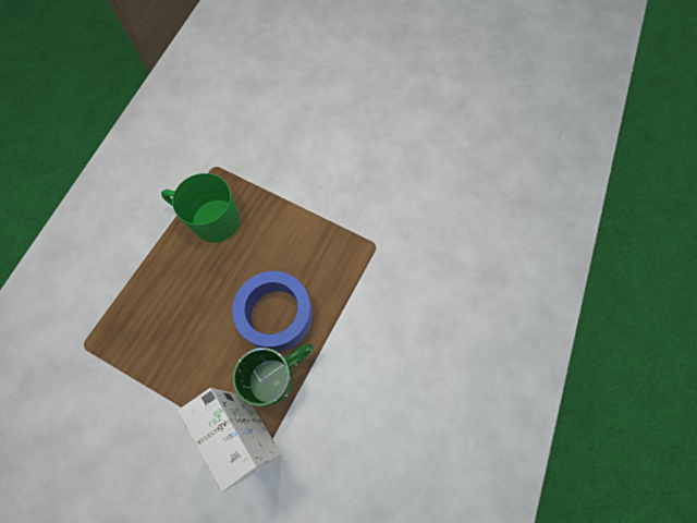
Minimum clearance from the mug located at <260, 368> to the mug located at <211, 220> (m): 0.197 meters
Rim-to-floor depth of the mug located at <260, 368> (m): 0.076 meters
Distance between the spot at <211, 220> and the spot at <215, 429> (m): 0.371 meters
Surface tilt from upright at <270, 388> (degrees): 90 deg
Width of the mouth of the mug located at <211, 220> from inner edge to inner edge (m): 0.084 meters
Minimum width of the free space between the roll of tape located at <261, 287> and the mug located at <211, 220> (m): 0.094 meters
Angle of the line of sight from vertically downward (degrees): 20 deg
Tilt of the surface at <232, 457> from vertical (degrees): 90 deg
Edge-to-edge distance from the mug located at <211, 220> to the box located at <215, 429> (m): 0.241 meters
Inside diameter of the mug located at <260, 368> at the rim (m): 0.067 meters
